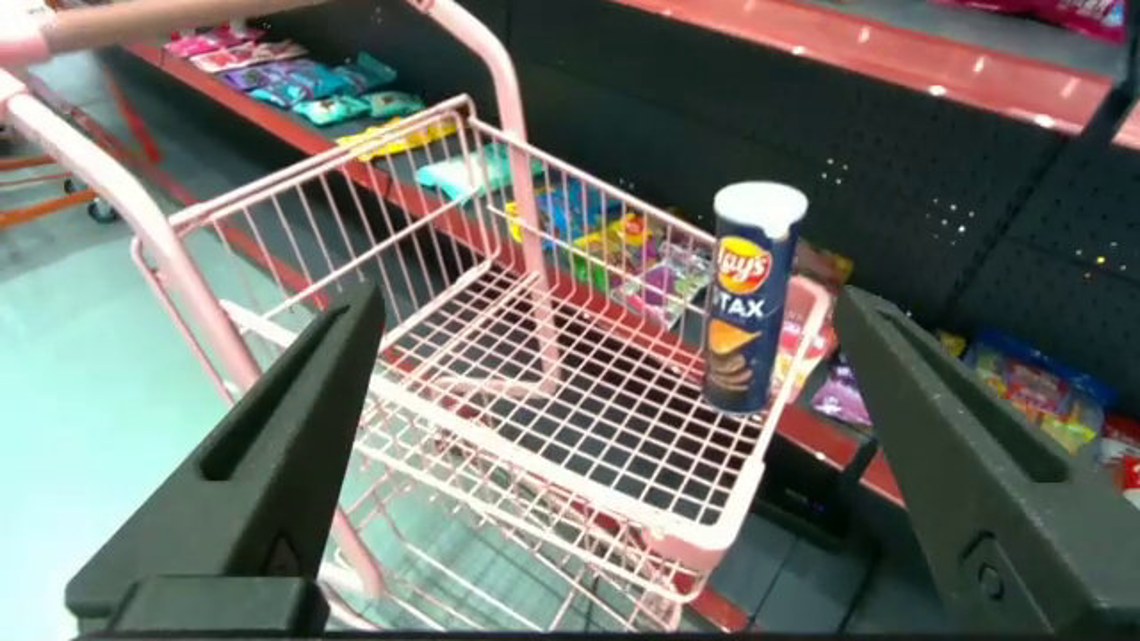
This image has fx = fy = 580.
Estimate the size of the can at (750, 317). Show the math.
Physical span ≈ 20.9 cm
Opposite edges: (743, 414), (762, 182)
Span in pixels = √((762 - 743)² + (414 - 182)²) = 233 px
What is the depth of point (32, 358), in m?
1.32
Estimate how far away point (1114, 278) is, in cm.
69.4
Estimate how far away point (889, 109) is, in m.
0.74
